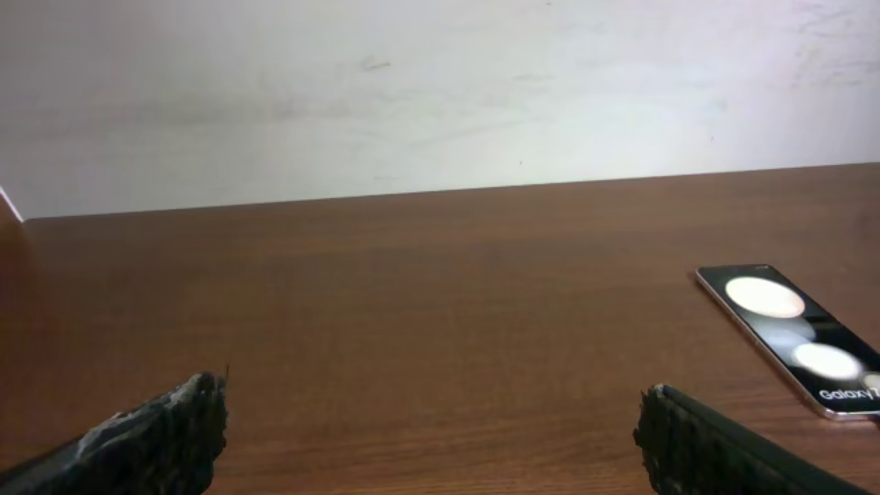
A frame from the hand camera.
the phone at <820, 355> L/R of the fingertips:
Right
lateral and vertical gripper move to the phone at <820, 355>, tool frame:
27 cm right, then 14 cm down
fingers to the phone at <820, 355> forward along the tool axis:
18 cm
